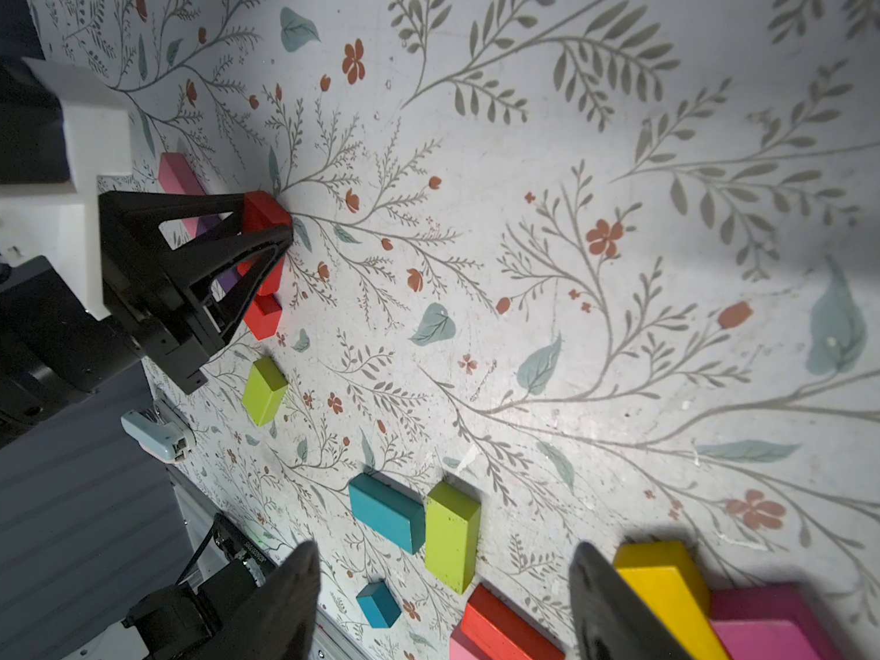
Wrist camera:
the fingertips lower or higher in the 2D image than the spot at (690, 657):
higher
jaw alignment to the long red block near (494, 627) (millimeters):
right 26, then down 158
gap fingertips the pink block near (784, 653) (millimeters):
133
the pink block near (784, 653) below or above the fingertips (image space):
below
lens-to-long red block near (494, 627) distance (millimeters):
233
